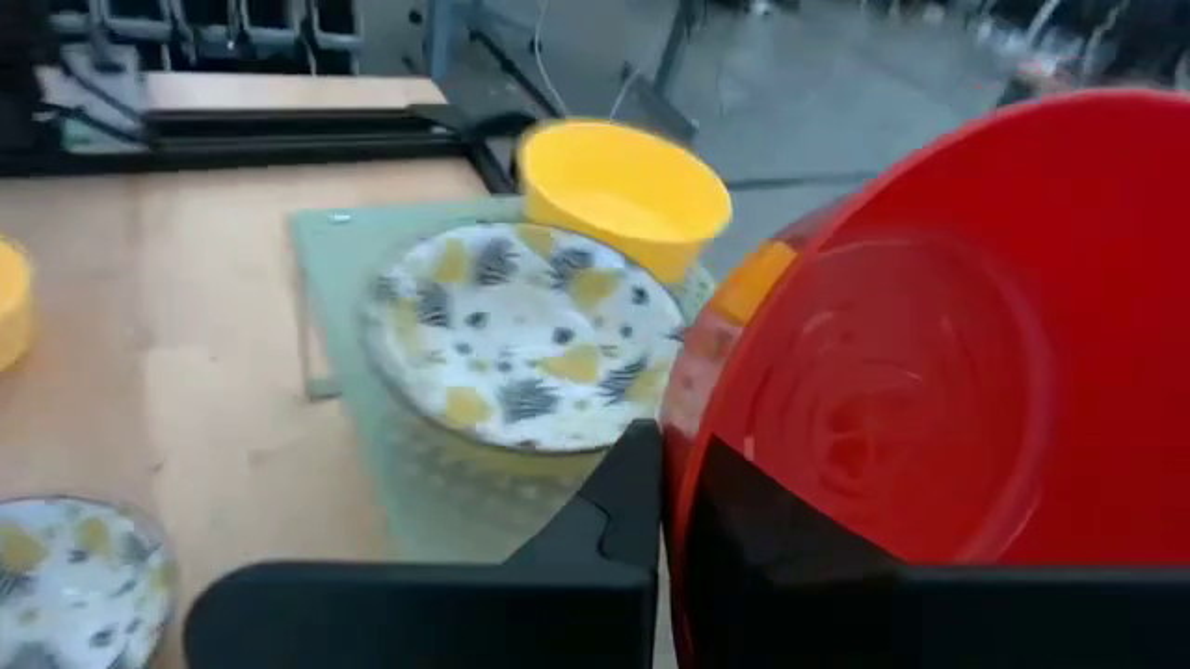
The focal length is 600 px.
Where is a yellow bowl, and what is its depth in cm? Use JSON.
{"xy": [618, 186], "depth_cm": 36.9}
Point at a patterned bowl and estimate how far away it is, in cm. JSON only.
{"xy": [84, 554], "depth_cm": 27.2}
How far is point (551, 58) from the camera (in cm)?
308.2
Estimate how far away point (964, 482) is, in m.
0.151
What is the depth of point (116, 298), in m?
0.408
